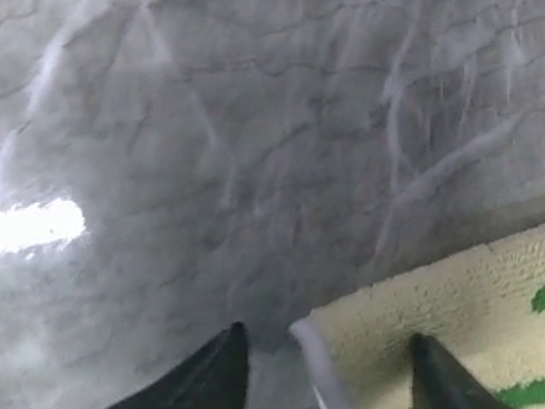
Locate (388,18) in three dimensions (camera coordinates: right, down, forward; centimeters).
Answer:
(2.2, -3.4, 13.2)

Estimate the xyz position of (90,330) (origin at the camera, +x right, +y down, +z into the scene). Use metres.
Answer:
(-0.037, 0.026, 0.149)

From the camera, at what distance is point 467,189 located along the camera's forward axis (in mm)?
147

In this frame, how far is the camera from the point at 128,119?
0.134 m

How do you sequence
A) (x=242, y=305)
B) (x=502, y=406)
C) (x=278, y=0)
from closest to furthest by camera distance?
(x=502, y=406), (x=278, y=0), (x=242, y=305)

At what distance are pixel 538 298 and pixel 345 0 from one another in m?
0.077

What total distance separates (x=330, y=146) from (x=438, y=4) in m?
0.033

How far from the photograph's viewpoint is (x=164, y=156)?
0.137m

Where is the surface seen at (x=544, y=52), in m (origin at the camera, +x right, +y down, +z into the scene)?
(0.054, -0.030, 0.138)

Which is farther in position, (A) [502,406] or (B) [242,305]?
(B) [242,305]

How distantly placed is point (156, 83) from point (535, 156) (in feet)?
0.258

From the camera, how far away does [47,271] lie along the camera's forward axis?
0.144 metres

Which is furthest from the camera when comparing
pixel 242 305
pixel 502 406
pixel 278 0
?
pixel 242 305

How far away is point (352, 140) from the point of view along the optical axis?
5.52 inches

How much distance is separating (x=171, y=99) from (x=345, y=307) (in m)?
0.056

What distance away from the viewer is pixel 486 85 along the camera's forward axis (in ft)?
0.455

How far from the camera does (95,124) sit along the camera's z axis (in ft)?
0.439

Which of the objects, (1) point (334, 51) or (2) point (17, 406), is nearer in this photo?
(1) point (334, 51)

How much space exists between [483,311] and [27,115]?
10.0 cm

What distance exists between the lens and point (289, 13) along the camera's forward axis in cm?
13.0

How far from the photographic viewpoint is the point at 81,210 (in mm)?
140

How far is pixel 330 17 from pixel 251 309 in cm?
6.2

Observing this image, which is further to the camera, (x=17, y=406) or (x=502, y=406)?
(x=17, y=406)
